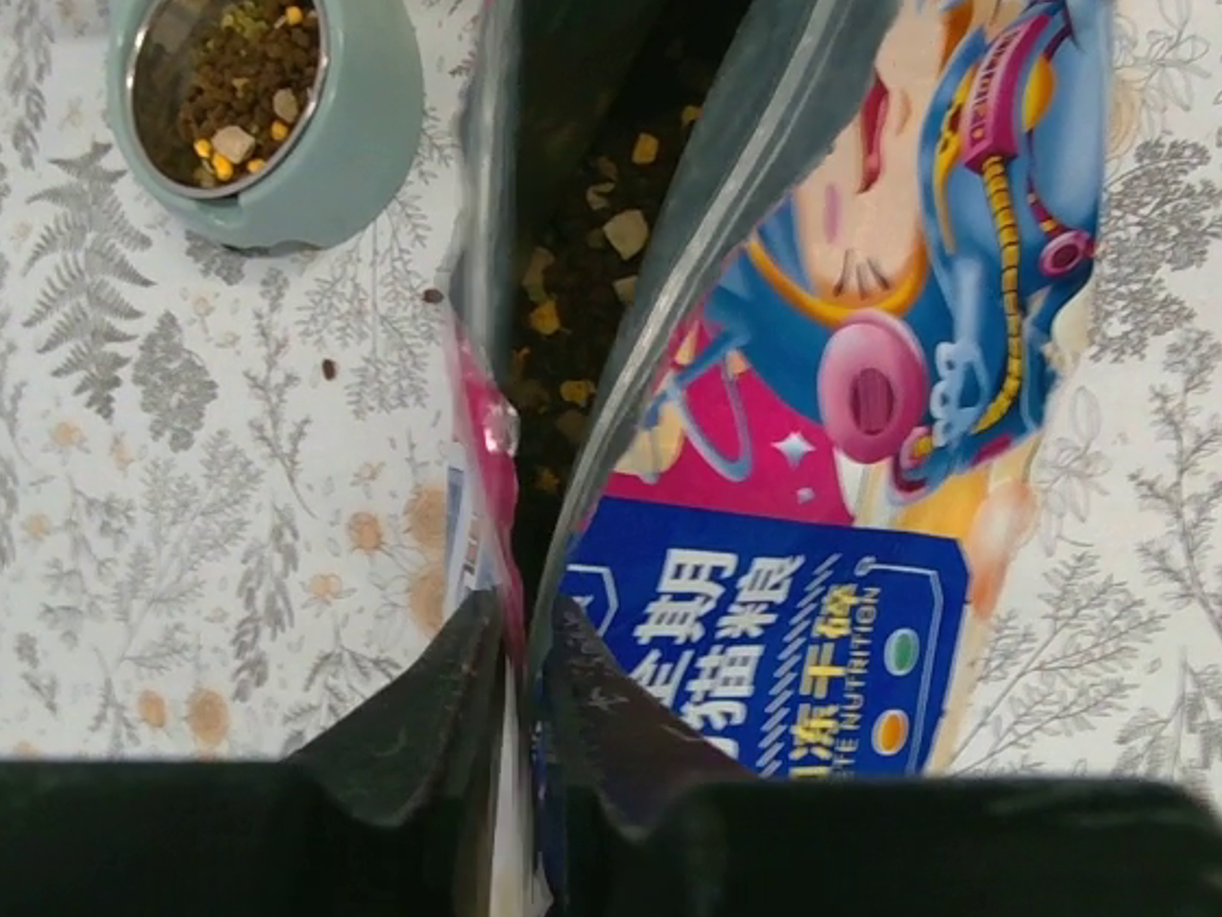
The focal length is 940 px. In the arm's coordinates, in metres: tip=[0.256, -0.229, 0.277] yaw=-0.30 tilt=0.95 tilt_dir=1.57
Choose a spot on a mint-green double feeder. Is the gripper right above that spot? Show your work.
Mint-green double feeder: pixel (321, 186)
Where the gripper would land: (765, 550)
Offset right in the picture ≈ -0.194 m
Offset up in the picture ≈ 0.166 m
Picture right, in the arm's axes = (cos(yaw), sin(yaw)) = (cos(-0.30), sin(-0.30)) = (0.955, -0.296)
Picture up, in the arm's axes = (-sin(yaw), cos(yaw)) = (0.296, 0.955)
Move = offset right · picture right + offset up · picture up = -0.194 · (0.955, -0.296) + 0.166 · (0.296, 0.955) = (-0.136, 0.216) m
Goal = tip + move = (0.256, -0.229) + (-0.136, 0.216) = (0.120, -0.013) m
Length of the move = √((-0.136)² + 0.216²) = 0.255 m
Lined up (within 0.02 m)? 0.255 ≥ 0.02, so no
